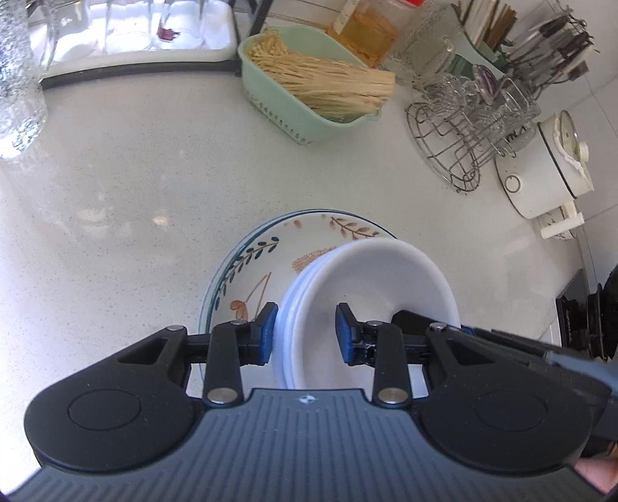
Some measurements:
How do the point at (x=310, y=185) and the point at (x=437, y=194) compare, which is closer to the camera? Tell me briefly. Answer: The point at (x=310, y=185), it seems.
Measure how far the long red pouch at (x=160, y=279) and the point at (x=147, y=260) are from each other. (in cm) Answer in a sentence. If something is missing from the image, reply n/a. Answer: n/a
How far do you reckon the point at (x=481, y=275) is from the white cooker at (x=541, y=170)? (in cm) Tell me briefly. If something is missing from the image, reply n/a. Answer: Roughly 26.2 centimetres.
